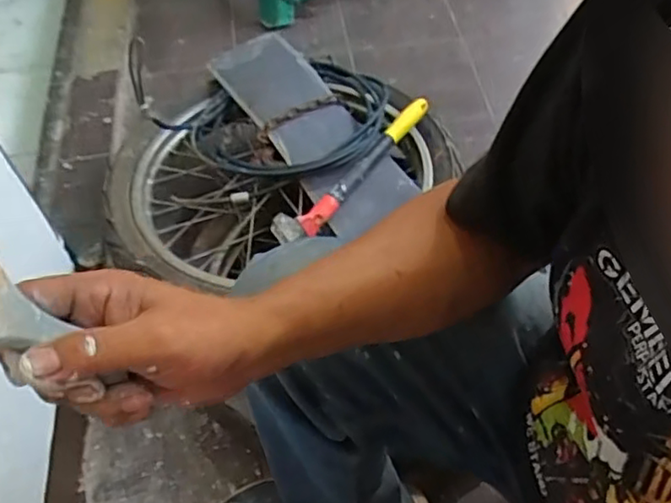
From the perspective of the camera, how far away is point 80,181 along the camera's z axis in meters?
1.18

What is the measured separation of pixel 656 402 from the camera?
0.879 feet

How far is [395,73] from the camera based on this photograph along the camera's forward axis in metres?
1.32

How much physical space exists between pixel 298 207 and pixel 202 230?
170mm

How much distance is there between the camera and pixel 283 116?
0.97 meters

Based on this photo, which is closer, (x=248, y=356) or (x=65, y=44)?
(x=248, y=356)

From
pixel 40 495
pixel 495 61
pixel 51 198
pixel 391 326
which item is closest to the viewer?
pixel 391 326

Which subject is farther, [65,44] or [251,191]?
[65,44]

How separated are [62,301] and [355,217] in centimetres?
59.4

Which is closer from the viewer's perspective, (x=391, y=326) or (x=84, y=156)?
(x=391, y=326)

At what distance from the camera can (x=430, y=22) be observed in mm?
1414

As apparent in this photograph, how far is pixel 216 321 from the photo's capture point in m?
0.33

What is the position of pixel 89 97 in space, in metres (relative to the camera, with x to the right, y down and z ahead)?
(-0.500, -0.313, 1.282)

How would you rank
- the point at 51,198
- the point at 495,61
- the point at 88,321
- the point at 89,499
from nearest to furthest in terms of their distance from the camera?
the point at 88,321
the point at 89,499
the point at 51,198
the point at 495,61

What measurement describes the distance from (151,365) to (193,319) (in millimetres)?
32

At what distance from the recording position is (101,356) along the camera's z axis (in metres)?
0.29

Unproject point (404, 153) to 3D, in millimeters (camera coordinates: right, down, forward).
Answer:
(111, -158, 1012)

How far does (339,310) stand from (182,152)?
742mm

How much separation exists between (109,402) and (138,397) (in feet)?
0.05

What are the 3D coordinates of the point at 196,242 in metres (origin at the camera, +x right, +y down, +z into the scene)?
(-0.219, -0.014, 0.994)

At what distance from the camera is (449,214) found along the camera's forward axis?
430 mm

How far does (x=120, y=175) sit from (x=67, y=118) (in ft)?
1.47

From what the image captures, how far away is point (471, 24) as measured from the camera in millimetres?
1411
